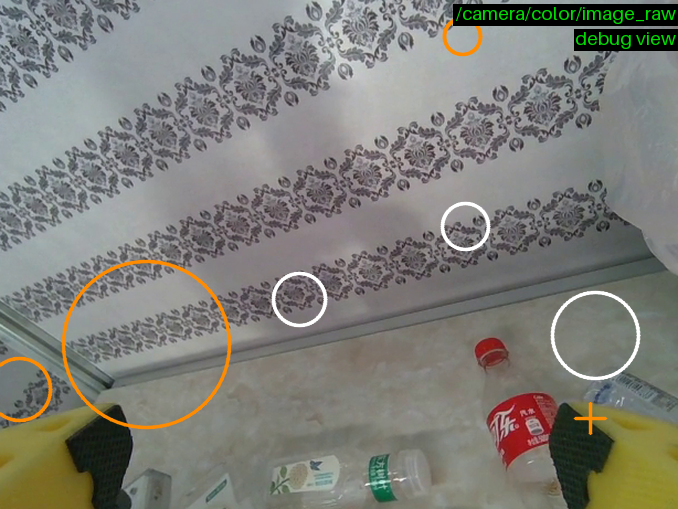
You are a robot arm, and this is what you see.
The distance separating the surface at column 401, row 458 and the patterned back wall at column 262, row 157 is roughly 33.4 cm.
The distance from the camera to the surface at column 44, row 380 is 78.2 cm.
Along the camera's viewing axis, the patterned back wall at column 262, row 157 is 47.2 cm out.
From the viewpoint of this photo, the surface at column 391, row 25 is 36.8 cm away.
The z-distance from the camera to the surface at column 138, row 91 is 43.9 cm.
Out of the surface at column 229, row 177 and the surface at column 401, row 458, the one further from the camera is the surface at column 229, row 177.
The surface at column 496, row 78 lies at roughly 38.4 cm from the camera.
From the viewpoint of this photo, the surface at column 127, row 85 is 43.7 cm away.
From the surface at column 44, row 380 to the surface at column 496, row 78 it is 87.5 cm.
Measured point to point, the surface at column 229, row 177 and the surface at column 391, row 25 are 23.8 cm apart.
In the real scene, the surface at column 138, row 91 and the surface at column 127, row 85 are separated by 1.2 cm, point to point.
